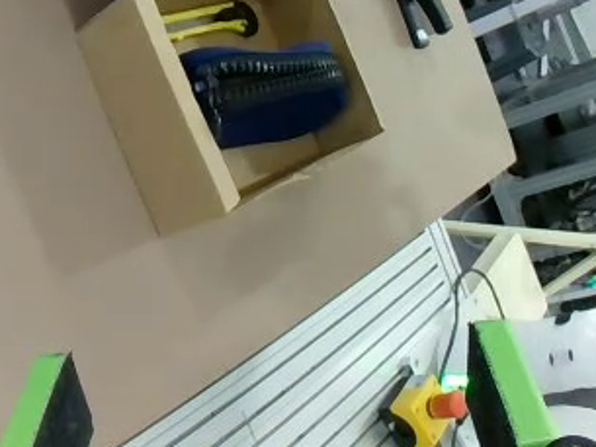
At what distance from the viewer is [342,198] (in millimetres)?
753

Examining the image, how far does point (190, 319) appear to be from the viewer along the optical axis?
1.889ft

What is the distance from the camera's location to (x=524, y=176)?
106.52 inches

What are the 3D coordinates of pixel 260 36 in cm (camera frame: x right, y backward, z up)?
(-3.7, -69.8, 18.9)

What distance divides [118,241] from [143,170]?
0.060 meters

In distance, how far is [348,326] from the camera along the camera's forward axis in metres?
0.924

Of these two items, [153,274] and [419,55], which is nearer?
[153,274]

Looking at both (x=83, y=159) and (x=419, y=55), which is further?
(x=419, y=55)

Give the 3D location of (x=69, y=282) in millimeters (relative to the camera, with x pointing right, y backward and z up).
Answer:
(-166, -500, -45)

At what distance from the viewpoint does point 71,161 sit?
51.9 cm

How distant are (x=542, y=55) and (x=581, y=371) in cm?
229.6

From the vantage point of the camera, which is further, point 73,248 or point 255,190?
point 255,190

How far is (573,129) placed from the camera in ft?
8.972

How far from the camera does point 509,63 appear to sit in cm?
281.7

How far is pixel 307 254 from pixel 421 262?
42.3 cm

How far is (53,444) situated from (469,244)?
1604mm

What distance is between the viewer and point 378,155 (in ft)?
2.688

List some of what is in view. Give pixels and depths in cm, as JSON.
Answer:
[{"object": "yellow-and-black utility knife", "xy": [202, 20], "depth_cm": 64.6}]
